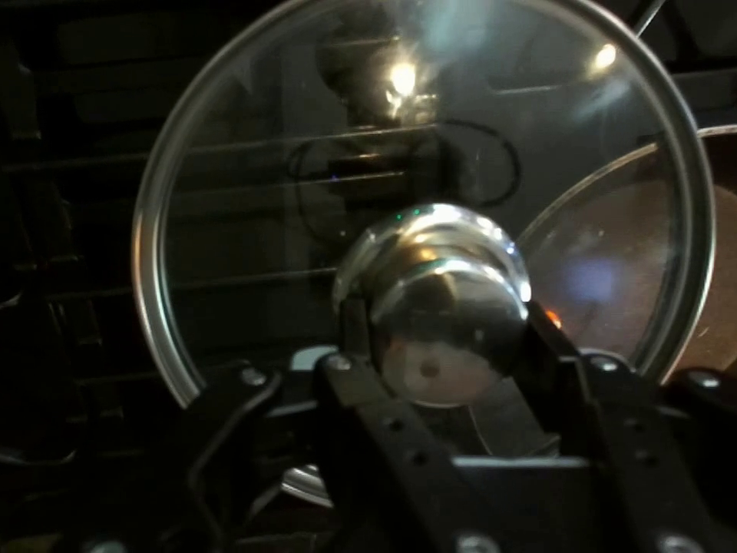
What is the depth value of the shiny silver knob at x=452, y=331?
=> 5.9 in
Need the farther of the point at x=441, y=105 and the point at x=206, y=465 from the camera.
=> the point at x=441, y=105
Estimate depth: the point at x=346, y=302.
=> 6.3 in
